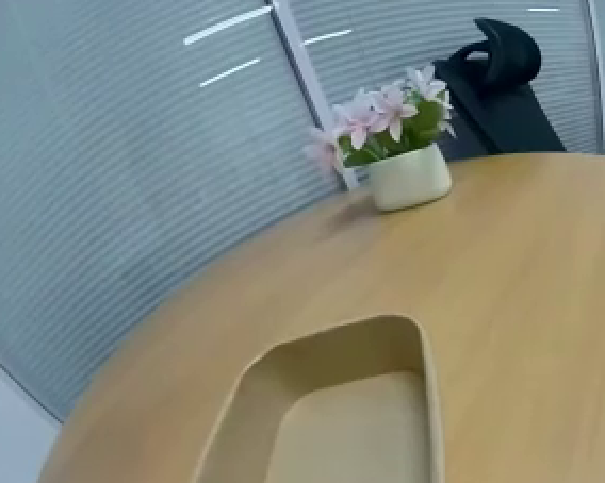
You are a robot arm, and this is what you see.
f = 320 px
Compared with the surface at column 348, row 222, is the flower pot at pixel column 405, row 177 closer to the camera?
Yes

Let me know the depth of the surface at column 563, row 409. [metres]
I'd say 0.098 metres.

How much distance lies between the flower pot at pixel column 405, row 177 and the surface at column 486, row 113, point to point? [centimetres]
roughly 37.2 centimetres

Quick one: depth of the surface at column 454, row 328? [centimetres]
Roughly 19.1 centimetres from the viewpoint.

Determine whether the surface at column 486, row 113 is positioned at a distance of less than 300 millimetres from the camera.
No

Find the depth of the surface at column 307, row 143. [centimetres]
It's 87.1 centimetres away.

